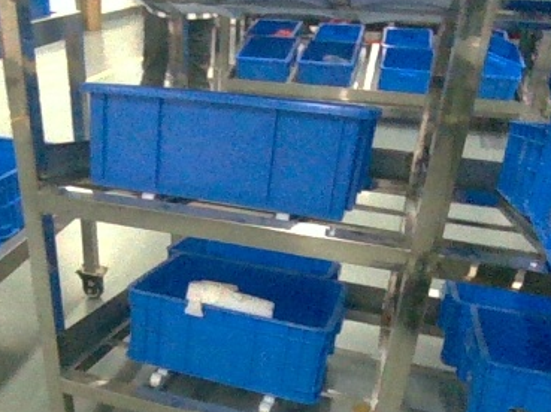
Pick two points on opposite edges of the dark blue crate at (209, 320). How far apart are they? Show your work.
True span: about 41.7 cm
Endpoints: (130, 305), (334, 344)
Apparent span = sqrt((334 - 130)^2 + (344 - 305)^2) = 208 px
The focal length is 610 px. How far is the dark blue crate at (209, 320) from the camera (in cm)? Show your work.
Depth = focal length * true span / apparent span = 610 * 41.7 / 208 = 122.3 cm
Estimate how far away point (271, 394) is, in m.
1.214
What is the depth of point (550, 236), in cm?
83.8
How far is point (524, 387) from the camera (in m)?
1.050
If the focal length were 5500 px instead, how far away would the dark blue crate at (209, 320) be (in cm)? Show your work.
Depth = focal length * true span / apparent span = 5500 * 41.7 / 208 = 1102.6 cm
